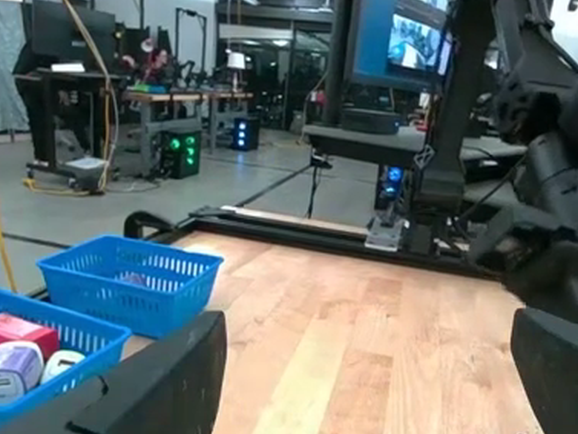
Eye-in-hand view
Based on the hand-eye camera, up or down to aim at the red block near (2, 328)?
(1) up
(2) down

2

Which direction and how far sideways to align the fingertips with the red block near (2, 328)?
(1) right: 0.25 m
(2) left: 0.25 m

2

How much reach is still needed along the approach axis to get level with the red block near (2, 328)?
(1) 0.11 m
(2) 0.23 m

2

